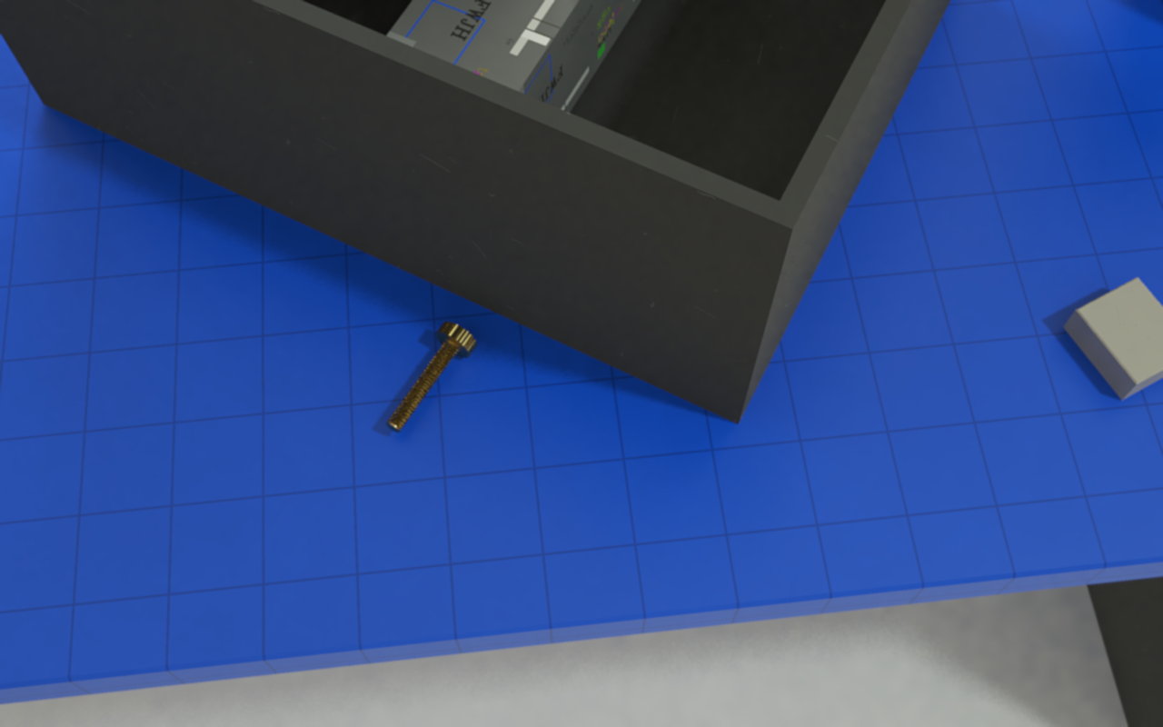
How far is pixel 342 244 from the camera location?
2.085ft

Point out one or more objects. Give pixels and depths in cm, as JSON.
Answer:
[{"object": "block", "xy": [1122, 336], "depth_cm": 59.2}]

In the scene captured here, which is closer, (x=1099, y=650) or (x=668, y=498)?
(x=668, y=498)

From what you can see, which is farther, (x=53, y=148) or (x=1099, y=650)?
(x=1099, y=650)

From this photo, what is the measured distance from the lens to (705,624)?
1.892 feet

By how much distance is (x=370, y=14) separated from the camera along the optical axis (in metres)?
0.696

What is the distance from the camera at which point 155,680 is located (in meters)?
0.557

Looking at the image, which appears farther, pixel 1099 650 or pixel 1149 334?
pixel 1099 650

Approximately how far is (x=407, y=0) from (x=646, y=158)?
302 millimetres

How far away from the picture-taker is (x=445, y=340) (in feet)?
1.968

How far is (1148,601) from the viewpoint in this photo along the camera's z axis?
1326mm

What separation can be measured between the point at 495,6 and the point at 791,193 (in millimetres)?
227

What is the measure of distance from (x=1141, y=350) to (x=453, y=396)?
12.54 inches

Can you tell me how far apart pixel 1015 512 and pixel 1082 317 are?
0.325ft

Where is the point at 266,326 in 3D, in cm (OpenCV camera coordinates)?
(-15.1, -1.8, 61.5)

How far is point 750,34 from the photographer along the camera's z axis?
690 millimetres

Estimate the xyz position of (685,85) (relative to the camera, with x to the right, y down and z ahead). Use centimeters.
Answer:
(5.5, -14.6, 67.5)

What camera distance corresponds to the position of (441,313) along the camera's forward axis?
0.618 meters
